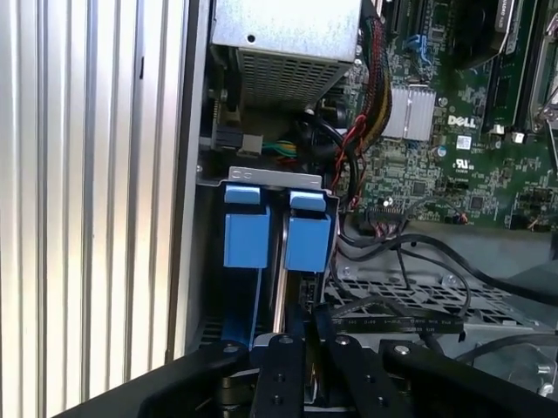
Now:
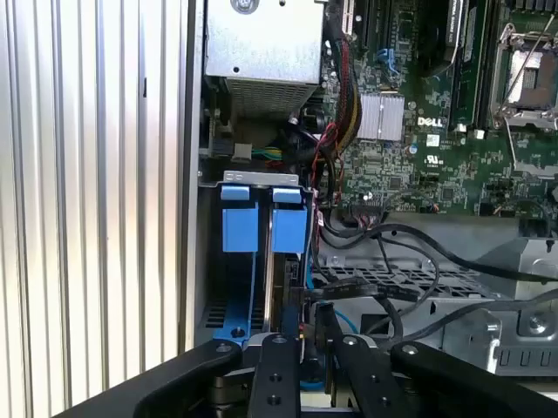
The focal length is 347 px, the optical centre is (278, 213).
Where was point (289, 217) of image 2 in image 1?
[308, 227]
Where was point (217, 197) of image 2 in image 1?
[220, 198]
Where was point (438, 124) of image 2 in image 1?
[470, 124]
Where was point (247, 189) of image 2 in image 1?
[257, 190]
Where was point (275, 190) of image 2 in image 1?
[292, 193]
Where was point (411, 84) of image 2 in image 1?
[443, 78]
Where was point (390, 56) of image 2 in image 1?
[422, 43]
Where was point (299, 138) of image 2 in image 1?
[314, 134]
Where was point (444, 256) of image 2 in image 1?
[468, 272]
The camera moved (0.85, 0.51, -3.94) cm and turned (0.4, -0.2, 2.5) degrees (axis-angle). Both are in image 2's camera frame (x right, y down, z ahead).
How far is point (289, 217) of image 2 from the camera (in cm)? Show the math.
Same point in image 1: (308, 227)
Lens distortion: small
Without the rotation = (308, 227) rotated by (-0.4, 0.2, -2.5) degrees = (310, 228)
Shift in x = 310 - 289 = 21 px
Pixels from centre = 310 - 278 = 32 px
Depth = (focal length · move right - pixels from centre · move ahead) / shift = (347 · 0.85 - 32 · (-3.94)) / 21 = (294.95 - (-126.08)) / 21 = 421.03 / 21 = 20.0 cm
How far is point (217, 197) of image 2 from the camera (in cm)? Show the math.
Same point in image 1: (220, 198)
Lens distortion: small
Without the rotation = (220, 198) rotated by (-0.4, 0.2, -2.5) degrees = (221, 203)
Shift in y = 203 - 197 = 6 px, too small to triangulate
Depth by eye ≈ 20.6 cm
